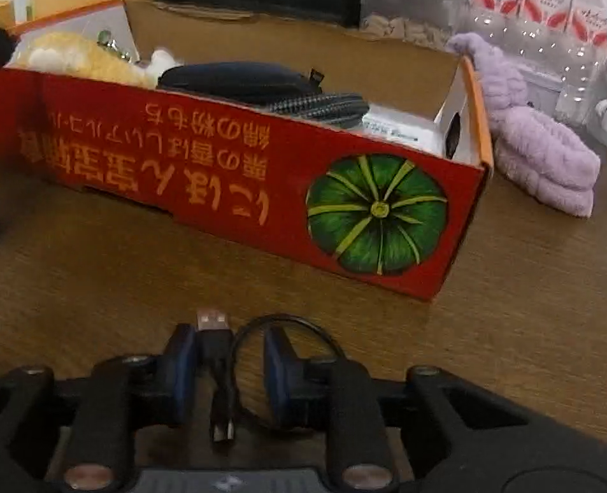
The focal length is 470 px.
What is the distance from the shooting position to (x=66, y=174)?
23.2cm

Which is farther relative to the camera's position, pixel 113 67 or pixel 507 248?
pixel 507 248

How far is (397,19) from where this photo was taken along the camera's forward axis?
444mm

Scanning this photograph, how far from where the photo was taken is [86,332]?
0.546 feet

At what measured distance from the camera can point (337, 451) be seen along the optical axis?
0.213 ft

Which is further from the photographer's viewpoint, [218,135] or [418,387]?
[218,135]

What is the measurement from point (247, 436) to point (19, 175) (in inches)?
8.13

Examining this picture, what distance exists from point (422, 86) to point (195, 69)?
220 millimetres

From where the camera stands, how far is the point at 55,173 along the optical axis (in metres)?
0.235

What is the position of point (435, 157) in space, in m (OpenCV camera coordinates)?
(0.050, -0.032, 0.170)

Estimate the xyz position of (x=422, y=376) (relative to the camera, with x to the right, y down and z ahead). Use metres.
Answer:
(0.025, 0.026, 0.091)

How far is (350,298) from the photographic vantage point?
20.8 centimetres

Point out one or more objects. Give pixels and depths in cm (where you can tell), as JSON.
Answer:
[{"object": "box", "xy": [229, 162], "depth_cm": 19.8}, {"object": "black USB cable", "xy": [220, 378]}]

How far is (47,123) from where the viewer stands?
0.214m

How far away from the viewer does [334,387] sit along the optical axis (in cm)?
8.8

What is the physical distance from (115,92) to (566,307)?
0.249 m

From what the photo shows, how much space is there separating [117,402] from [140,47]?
16.75 inches

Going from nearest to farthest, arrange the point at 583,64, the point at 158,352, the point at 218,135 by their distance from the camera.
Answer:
the point at 158,352, the point at 218,135, the point at 583,64
